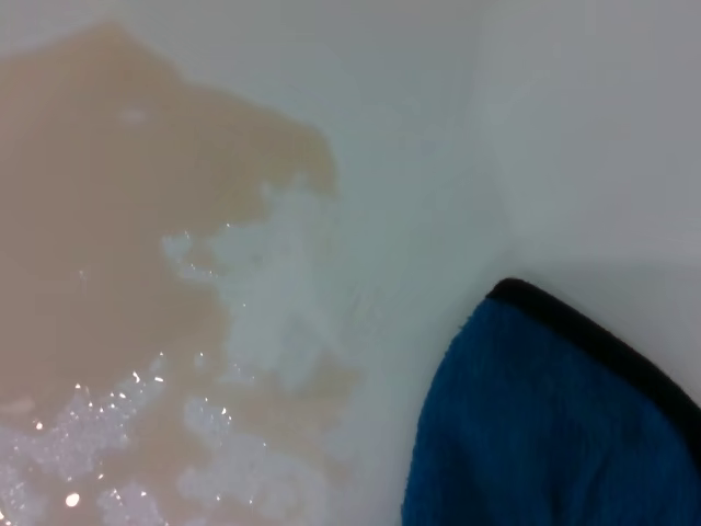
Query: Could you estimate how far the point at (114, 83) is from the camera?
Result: It's 223 millimetres away.
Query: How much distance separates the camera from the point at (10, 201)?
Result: That's 220 millimetres.
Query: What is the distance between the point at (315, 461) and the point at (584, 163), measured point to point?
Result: About 138 millimetres.
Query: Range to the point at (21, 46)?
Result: I'd say 219 millimetres.
